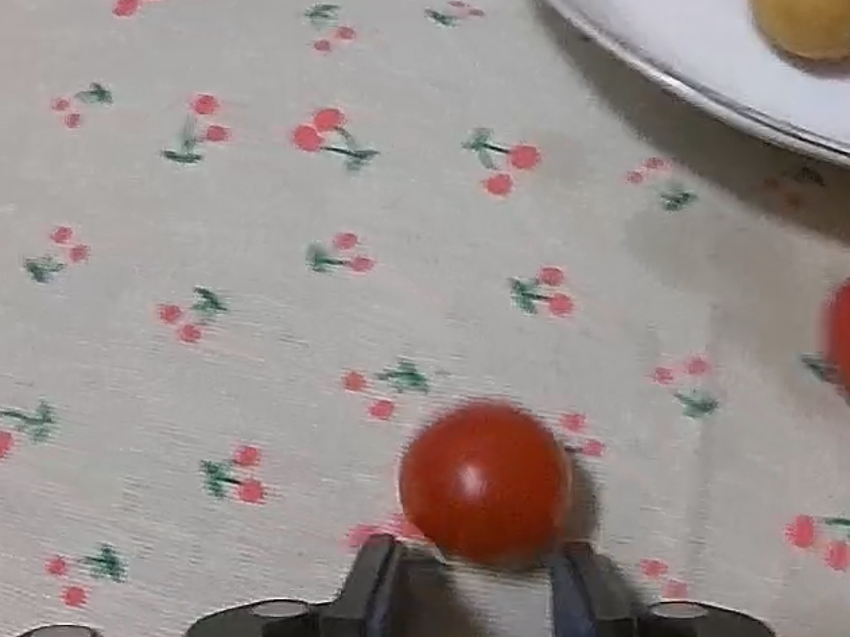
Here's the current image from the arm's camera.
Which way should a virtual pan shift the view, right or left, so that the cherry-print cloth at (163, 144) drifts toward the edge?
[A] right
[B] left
A
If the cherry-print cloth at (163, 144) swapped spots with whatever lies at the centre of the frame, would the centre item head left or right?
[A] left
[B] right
A
